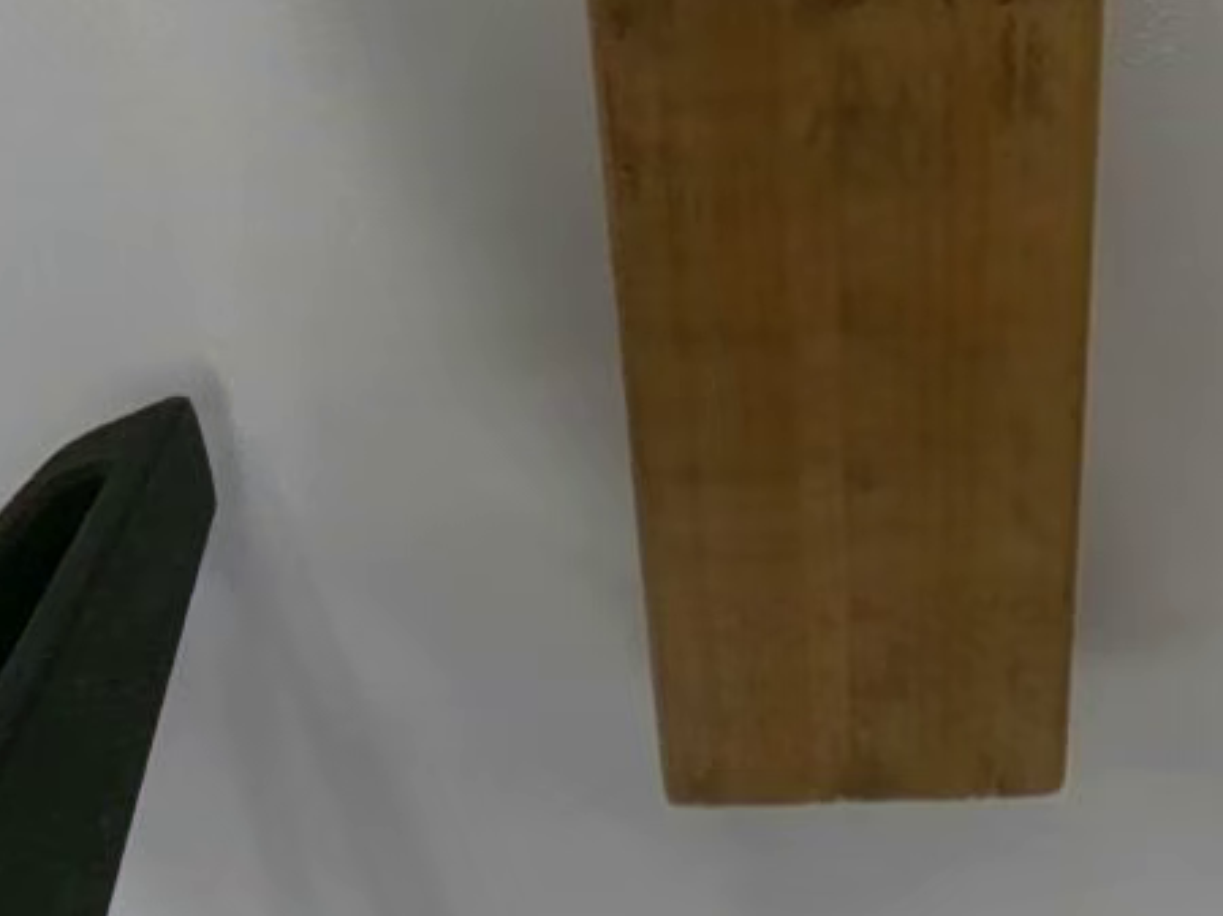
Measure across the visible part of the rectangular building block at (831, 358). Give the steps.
Physical size ≈ 3.9 cm
Edges: (624, 367), (1088, 348)
Size in the image = √((1088 − 624)² + (367 − 348)²) = 464 px
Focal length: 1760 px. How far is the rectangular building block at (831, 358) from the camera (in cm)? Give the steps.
Depth = focal length × physical size ÷ size in the image = 1760 × 3.9 ÷ 464 = 14.8 cm
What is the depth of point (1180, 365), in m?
0.182
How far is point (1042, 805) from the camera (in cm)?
21.0
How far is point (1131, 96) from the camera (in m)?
0.168
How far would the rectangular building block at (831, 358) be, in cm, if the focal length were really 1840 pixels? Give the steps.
Depth = focal length × physical size ÷ size in the image = 1840 × 3.9 ÷ 464 = 15.5 cm
